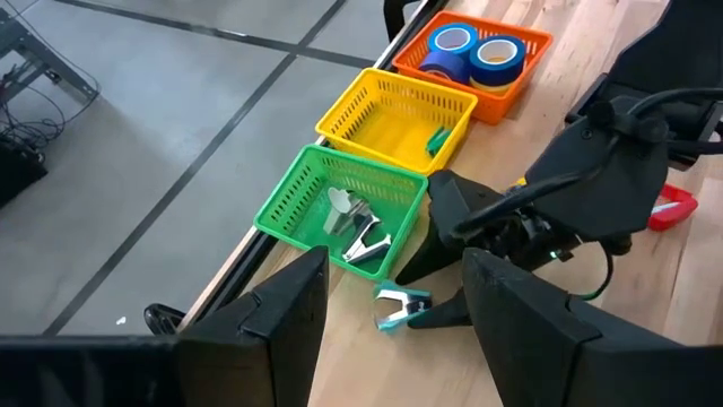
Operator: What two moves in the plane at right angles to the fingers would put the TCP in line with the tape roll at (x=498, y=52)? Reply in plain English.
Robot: The sideways and vertical offset from the gripper's axis to the tape roll at (x=498, y=52) is 0.146 m right and 0.079 m up.
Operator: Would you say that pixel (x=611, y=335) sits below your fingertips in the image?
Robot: Yes.
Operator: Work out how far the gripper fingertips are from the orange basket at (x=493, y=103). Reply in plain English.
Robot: The gap between the jaw tips and the orange basket at (x=493, y=103) is about 0.350 m.
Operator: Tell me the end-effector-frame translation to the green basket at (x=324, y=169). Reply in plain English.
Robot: In the end effector's own frame, reaching the green basket at (x=324, y=169) takes a move of 0.058 m left, 0.051 m down and 0.326 m forward.
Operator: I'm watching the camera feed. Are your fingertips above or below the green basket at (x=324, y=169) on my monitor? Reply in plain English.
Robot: In the camera image, the fingertips are below the green basket at (x=324, y=169).
